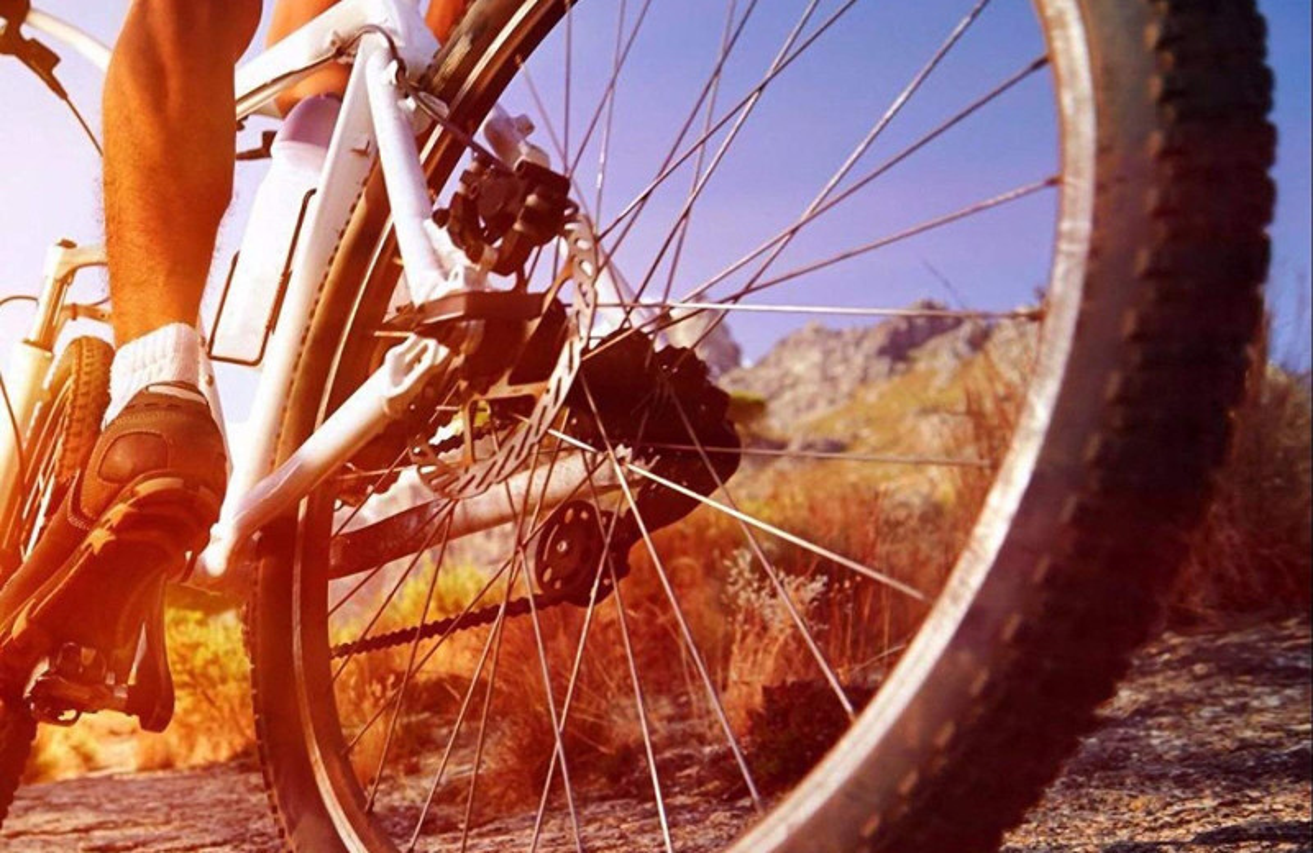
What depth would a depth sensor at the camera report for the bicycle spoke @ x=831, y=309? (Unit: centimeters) 97.0 centimetres.
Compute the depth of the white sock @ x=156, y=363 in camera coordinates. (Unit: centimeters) 114.6 centimetres.
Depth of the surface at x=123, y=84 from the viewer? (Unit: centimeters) 120.6 centimetres.
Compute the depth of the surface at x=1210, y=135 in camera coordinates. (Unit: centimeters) 79.3 centimetres.
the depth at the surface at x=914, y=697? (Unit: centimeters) 81.6 centimetres.
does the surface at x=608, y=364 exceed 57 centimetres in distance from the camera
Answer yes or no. Yes.
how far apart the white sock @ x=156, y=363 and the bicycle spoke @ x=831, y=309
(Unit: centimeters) 49.2 centimetres.
